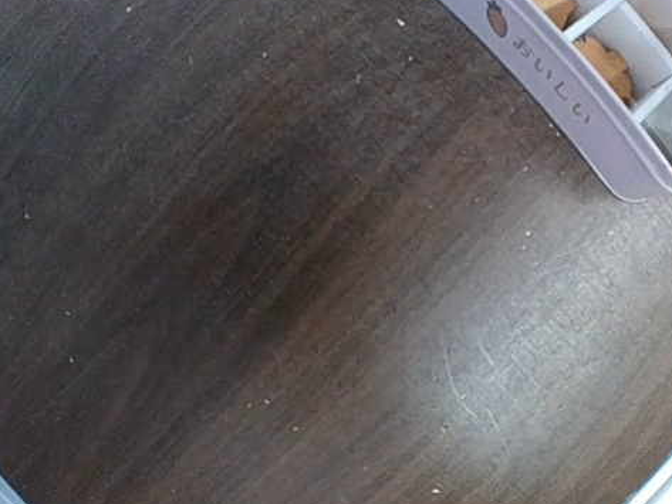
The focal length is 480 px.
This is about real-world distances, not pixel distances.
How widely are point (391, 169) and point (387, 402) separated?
0.376ft

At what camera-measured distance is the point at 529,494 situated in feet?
0.736

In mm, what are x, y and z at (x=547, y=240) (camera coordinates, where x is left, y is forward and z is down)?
(-106, 225, -7)

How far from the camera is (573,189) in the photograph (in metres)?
0.224

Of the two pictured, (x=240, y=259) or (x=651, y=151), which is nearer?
(x=651, y=151)

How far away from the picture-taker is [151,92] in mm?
234

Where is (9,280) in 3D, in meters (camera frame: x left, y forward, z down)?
(0.193, 0.238, 0.012)

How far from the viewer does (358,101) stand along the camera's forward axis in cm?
22.9

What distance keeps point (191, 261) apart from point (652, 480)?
29.4 cm

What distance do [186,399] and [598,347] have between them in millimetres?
219

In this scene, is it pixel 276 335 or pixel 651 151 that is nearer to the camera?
pixel 651 151

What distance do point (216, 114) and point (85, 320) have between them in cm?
12.9

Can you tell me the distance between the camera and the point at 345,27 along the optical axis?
9.05 inches

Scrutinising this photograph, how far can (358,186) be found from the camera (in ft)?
0.752

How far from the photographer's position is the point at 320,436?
0.753 ft

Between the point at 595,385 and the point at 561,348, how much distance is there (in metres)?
0.031

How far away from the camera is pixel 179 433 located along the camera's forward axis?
23.3 centimetres

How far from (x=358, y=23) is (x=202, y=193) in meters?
0.118

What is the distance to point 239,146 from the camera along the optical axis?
23.2 cm

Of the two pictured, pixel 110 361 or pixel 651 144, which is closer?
pixel 651 144

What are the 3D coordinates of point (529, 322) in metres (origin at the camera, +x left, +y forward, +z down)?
(-0.097, 0.225, 0.035)
